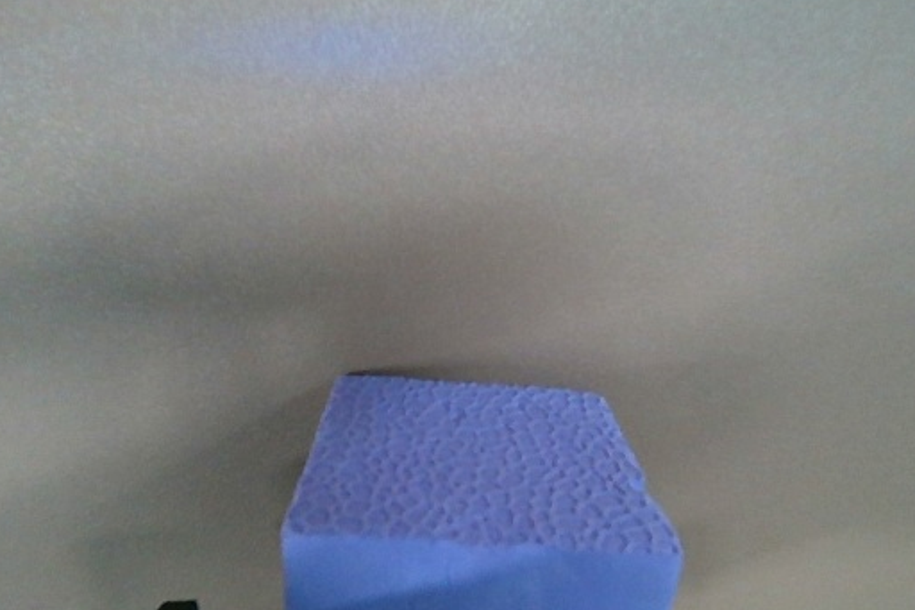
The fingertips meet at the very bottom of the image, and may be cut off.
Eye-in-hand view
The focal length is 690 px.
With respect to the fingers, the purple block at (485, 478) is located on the right.
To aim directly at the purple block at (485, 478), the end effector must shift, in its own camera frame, up.
